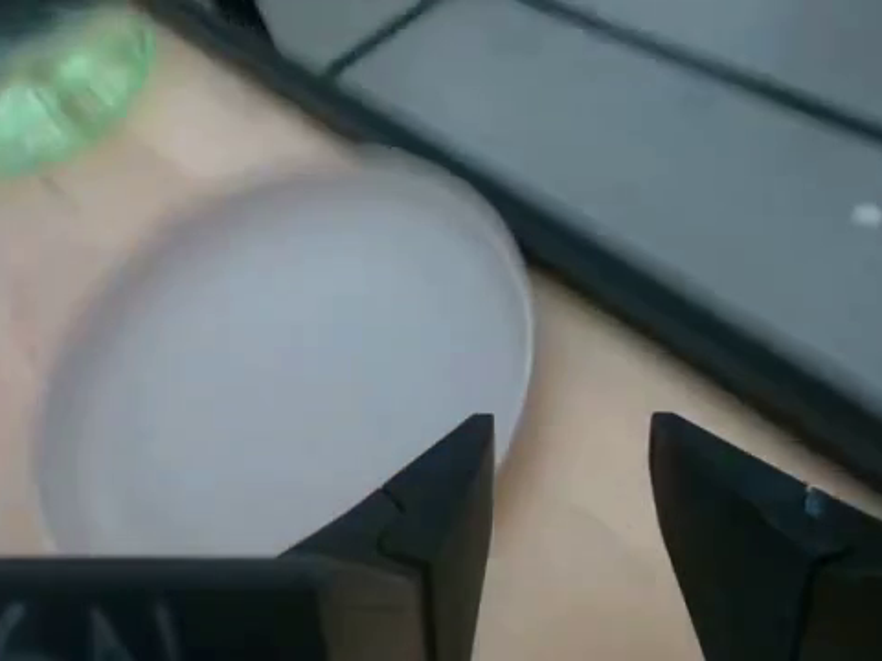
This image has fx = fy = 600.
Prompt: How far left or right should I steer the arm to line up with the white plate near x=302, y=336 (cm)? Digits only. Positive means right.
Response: -9.6

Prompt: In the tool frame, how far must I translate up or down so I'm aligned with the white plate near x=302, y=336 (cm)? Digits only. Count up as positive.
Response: -3.0

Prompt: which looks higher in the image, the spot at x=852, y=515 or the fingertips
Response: the fingertips

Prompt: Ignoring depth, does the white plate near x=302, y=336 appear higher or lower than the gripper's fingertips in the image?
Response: higher

